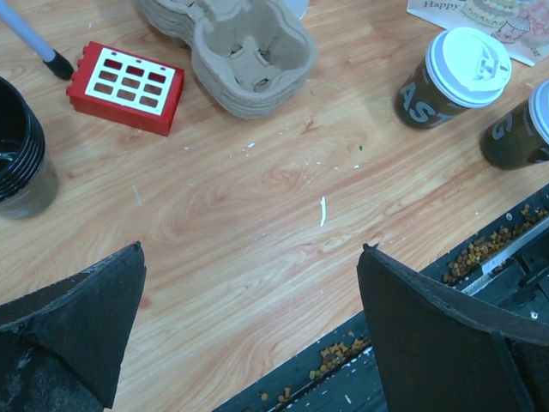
> Quick one: the point at (455,86) nearer the lens than the point at (334,76)? Write 1 for yes and 0 for no.
1
> How far away does the point at (293,388) sit from the point where this was shot? Roughly is fine.
About 370 mm.
> Camera distance of the point at (246,354)? Roughly is fine.
About 349 mm.
> Would the point at (28,101) be farther from the viewpoint than the point at (401,207)? Write 1 for yes and 0 for no.
0
> The point at (523,221) — depth? Roughly is fine.
About 511 mm.
> Estimate the real-world distance between the point at (401,207) and the point at (523,221). Roughly is fine.
About 202 mm.
